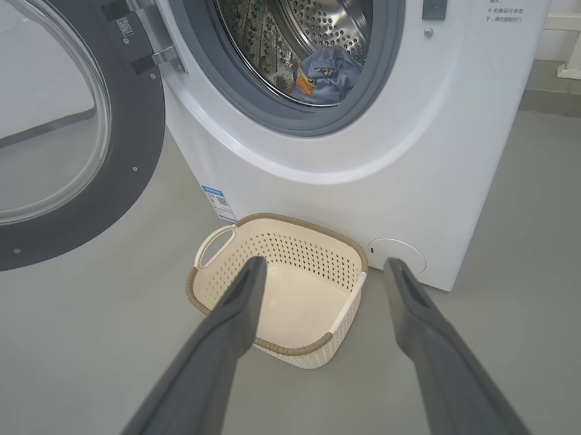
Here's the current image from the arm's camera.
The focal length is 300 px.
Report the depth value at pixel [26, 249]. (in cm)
46.4 centimeters

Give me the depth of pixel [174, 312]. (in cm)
66.3 centimeters

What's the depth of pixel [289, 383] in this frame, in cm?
50.0 centimeters

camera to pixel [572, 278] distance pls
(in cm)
51.4 centimeters

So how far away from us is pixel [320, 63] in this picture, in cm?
50.0 centimeters

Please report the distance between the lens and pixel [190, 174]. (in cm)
105.4 centimeters

